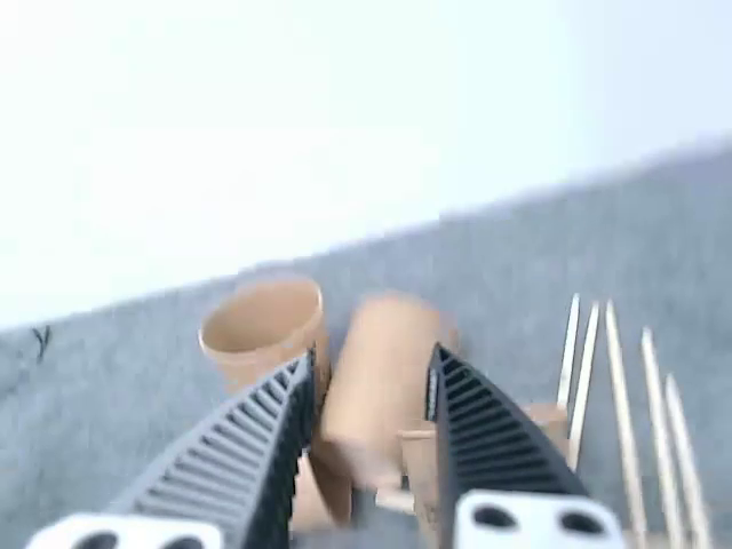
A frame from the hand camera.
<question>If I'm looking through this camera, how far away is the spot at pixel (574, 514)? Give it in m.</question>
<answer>About 0.074 m</answer>
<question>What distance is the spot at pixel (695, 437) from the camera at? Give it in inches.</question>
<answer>About 10.6 in</answer>
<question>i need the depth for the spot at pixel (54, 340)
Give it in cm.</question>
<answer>About 51.2 cm</answer>
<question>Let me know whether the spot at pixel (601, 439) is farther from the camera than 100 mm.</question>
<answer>Yes</answer>
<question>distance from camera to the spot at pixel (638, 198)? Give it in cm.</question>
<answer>About 46.5 cm</answer>
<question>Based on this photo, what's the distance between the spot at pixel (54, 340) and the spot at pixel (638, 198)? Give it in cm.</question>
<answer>About 56.9 cm</answer>
